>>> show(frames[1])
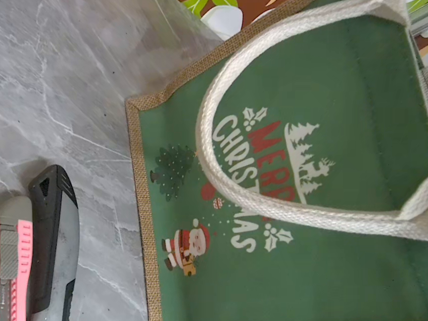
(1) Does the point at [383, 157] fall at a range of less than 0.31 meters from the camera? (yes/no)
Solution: yes
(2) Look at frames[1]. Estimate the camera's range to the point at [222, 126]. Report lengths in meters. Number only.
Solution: 0.316
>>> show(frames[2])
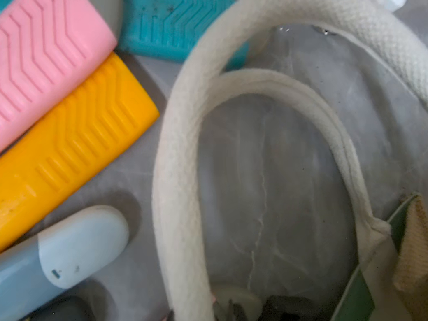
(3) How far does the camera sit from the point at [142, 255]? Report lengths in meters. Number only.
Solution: 0.134
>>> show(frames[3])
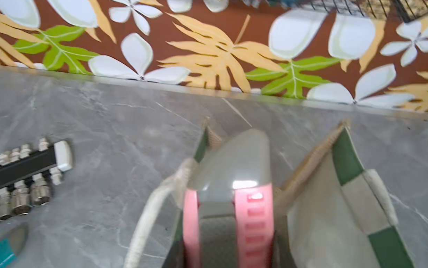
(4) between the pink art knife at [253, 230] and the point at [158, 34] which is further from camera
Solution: point at [158, 34]
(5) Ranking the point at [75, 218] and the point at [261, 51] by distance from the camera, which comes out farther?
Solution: point at [261, 51]
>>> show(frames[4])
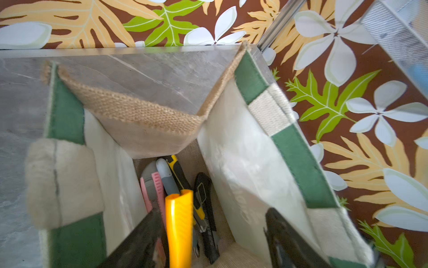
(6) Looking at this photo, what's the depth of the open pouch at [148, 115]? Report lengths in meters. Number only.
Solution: 0.102
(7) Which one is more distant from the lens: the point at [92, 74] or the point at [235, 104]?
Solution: point at [92, 74]
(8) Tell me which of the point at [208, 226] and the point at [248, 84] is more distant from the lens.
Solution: point at [208, 226]
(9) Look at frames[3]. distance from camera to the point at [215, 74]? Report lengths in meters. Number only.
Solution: 0.514
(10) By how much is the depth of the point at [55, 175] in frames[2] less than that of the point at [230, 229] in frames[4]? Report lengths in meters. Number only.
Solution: 0.195
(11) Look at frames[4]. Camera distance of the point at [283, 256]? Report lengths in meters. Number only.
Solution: 0.078
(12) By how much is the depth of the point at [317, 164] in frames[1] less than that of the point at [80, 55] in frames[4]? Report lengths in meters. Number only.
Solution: 0.043
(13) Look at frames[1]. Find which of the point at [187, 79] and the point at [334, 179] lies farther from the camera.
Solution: point at [187, 79]
